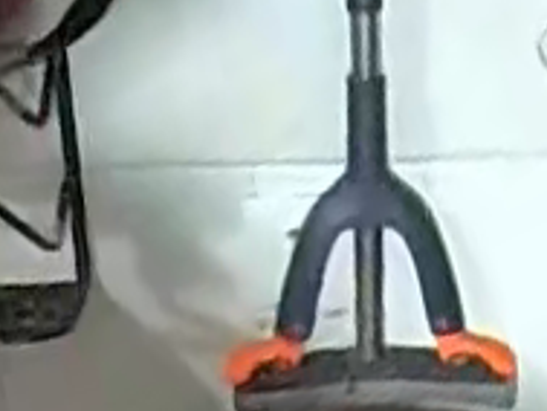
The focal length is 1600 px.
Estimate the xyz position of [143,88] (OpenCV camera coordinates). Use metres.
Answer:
(-0.077, -0.069, 0.955)

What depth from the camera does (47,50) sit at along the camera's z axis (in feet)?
3.040

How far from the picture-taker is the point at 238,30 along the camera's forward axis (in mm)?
947

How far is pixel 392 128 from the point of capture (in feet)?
3.203

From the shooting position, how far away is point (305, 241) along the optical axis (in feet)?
3.272

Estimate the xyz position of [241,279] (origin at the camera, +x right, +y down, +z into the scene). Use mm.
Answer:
(-20, 47, 1031)

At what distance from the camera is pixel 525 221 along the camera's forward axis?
3.352 feet

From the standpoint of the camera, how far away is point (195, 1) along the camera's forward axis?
92.9 centimetres

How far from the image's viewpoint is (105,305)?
3.381 ft

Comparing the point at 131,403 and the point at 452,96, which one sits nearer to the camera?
the point at 452,96

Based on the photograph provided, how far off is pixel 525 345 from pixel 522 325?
0.023 metres

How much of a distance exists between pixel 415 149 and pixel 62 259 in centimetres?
22.7

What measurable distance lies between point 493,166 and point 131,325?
0.254 meters

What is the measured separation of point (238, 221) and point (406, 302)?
0.392ft

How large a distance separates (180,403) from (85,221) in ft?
0.511

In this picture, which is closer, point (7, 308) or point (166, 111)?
point (166, 111)

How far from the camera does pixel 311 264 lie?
99.6 cm

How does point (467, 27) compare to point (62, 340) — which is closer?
point (467, 27)

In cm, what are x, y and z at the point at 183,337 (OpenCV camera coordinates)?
(-5.8, 8.5, 103.9)

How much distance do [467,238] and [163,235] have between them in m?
0.194

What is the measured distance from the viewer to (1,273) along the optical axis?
1.041 m
